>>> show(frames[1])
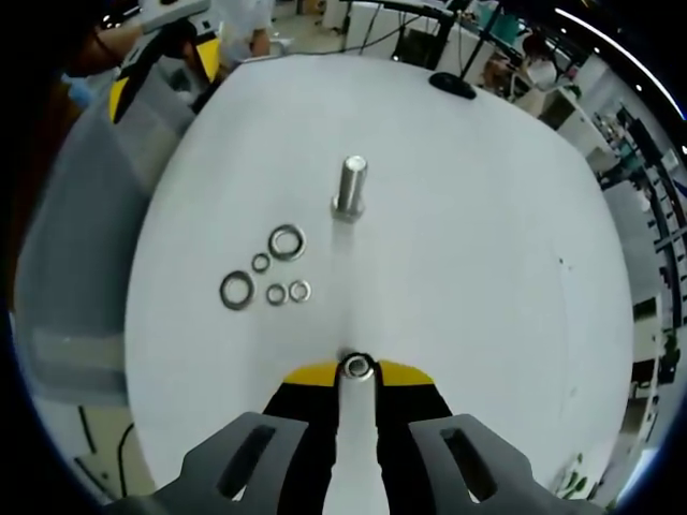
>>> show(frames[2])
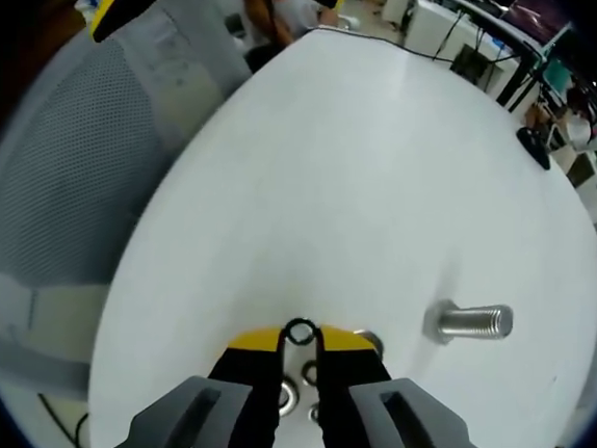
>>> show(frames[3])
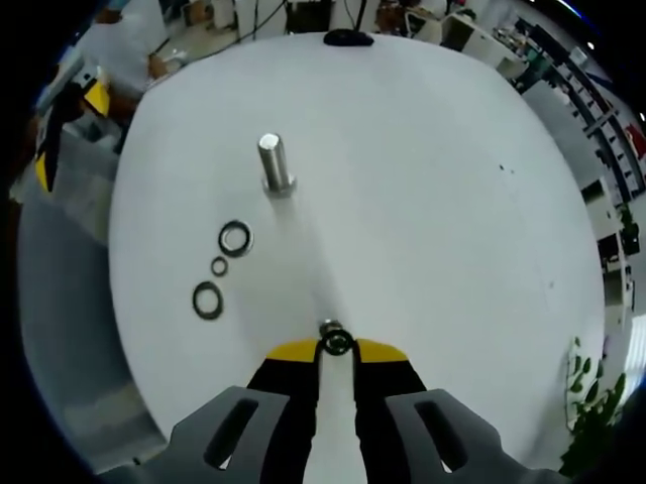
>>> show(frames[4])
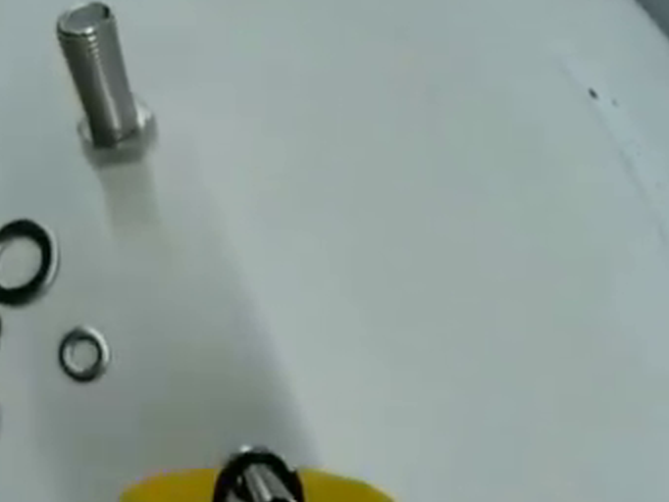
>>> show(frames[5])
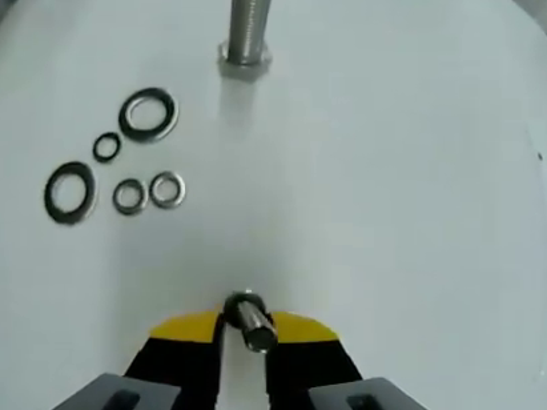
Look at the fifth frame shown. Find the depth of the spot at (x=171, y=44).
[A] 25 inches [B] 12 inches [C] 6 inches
[C] 6 inches
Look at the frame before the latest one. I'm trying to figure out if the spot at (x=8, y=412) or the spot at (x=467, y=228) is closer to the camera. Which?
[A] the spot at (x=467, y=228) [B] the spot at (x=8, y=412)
[B] the spot at (x=8, y=412)
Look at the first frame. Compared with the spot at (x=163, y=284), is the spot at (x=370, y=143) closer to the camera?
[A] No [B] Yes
[A] No
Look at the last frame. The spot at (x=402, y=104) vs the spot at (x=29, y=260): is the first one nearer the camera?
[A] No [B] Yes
[A] No
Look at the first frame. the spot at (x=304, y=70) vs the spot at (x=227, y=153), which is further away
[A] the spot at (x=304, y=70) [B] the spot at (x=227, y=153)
[A] the spot at (x=304, y=70)
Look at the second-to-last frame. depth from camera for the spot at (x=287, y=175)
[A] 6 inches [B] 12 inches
[A] 6 inches
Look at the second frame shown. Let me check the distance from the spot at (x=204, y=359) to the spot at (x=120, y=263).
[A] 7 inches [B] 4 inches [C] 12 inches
[B] 4 inches
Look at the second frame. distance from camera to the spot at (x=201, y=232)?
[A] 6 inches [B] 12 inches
[A] 6 inches
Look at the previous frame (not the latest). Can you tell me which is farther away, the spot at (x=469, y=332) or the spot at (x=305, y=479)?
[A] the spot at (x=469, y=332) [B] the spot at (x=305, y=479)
[A] the spot at (x=469, y=332)
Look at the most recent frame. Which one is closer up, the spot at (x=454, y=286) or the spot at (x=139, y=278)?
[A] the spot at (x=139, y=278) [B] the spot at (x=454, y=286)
[A] the spot at (x=139, y=278)
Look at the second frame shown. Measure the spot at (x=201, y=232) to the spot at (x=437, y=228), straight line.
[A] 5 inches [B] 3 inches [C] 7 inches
[C] 7 inches
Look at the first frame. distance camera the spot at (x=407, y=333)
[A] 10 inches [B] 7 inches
[B] 7 inches
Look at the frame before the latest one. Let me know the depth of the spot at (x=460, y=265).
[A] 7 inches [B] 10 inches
[A] 7 inches
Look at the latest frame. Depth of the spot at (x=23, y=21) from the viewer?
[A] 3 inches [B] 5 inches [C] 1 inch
[B] 5 inches
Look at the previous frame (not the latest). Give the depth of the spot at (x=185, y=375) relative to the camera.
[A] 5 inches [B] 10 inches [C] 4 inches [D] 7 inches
[A] 5 inches
